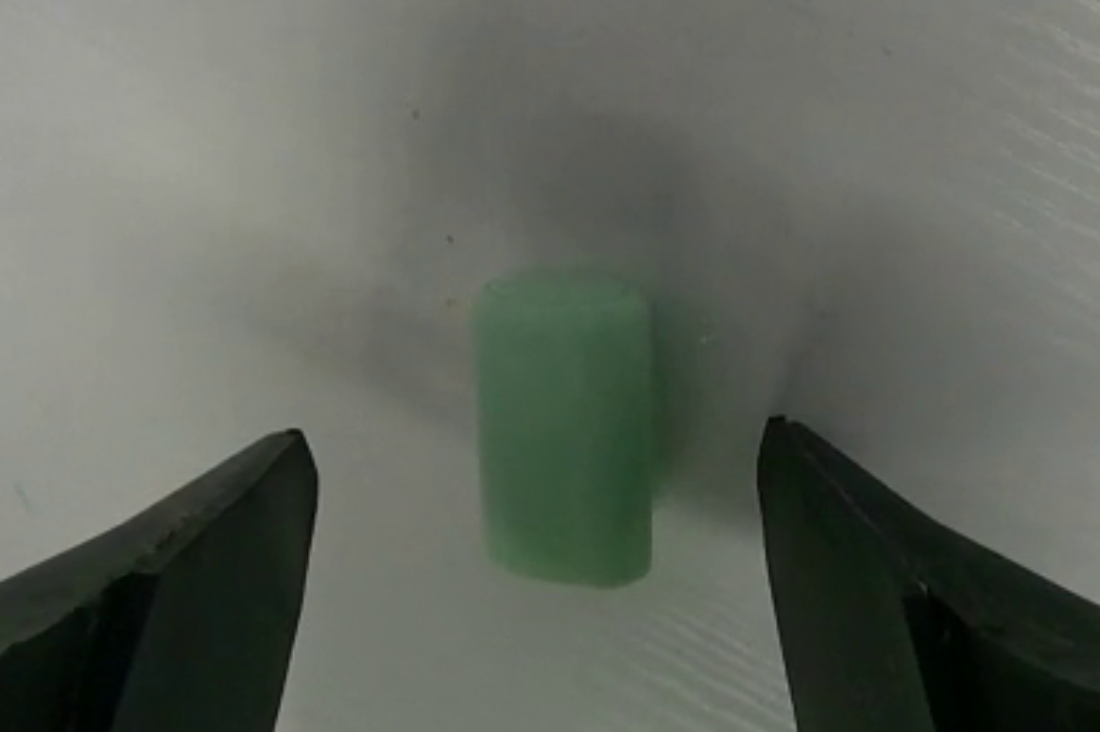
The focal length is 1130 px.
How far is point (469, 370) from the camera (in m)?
0.164
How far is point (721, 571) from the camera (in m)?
0.160
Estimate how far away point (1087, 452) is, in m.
0.139
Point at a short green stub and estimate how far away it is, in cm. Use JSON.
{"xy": [565, 427], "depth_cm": 14.3}
